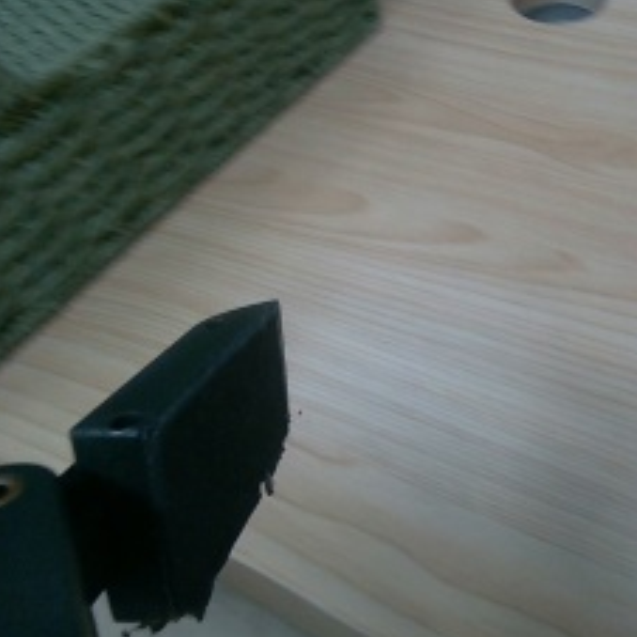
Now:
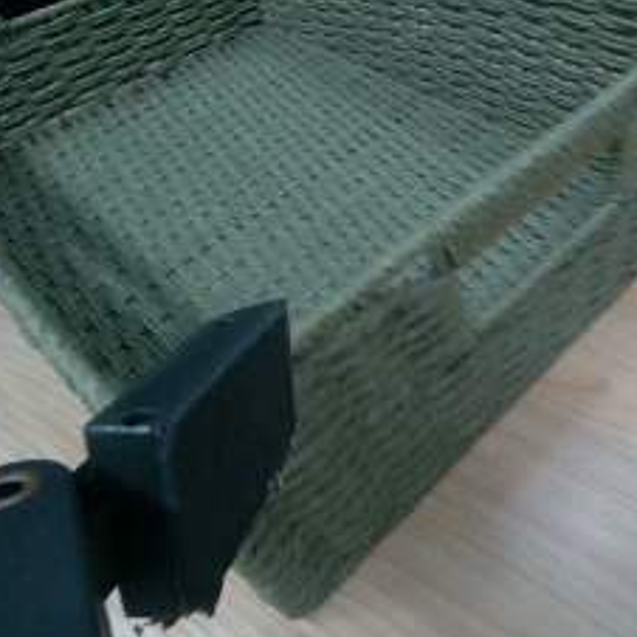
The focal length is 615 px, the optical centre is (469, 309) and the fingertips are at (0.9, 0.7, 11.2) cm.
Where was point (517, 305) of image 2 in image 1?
[89, 61]
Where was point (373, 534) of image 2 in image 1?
out of view
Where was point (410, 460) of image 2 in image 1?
[10, 243]
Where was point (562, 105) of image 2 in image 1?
out of view
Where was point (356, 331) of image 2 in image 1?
out of view
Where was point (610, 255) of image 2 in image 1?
[244, 33]
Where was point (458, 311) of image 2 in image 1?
out of view
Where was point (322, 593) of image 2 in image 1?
out of view
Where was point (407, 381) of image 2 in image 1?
out of view
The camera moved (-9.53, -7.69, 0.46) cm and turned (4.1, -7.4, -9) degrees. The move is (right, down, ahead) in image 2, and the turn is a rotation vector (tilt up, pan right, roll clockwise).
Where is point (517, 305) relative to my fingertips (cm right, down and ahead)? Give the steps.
In image 1: (89, 61)
Lens distortion: small
With the camera's turn undone = (89, 61) rotated by (-4.1, 7.4, 9) degrees = (235, 79)
Parallax in x = 235 - 517 = -282 px
Pixels from centre = 235 - 469 = -234 px
Depth = (focal length * move right - pixels from centre * move ahead) / parallax = (615 * (-9.53) - (-234) * 0.46) / (-282) = (-5860.95 - (-107.64)) / (-282) = -5753.31 / (-282) = 20.4 cm
Right of the camera = (x - centre x) * depth / focal length = (517 - 469) * 20.4 / 615 = 1.6 cm
Down from the camera = (y - centre y) * depth / focal length = (305 - 309) * 20.4 / 615 = -0.1 cm
Offset = (right, down, depth) - fingertips = (1.6, -0.1, 20.4) - (0.9, 0.7, 11.2) = (0.7, -0.8, 9.2) cm
Would the fingertips close on that exact spot? no
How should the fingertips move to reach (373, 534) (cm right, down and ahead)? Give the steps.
In image 1: out of view, so can't triangulate
Estimated depth: about 21.2 cm
Right of the camera = (x - centre x) * depth / focal length = (373 - 469) * 21.2 / 615 = -3.3 cm
Down from the camera = (y - centre y) * depth / focal length = (534 - 309) * 21.2 / 615 = 7.8 cm
Offset = (right, down, depth) - fingertips = (-3.3, 7.8, 21.2) - (0.9, 0.7, 11.2) = (-4.2, 7.1, 10.0) cm
Would the fingertips close on that exact spot? no
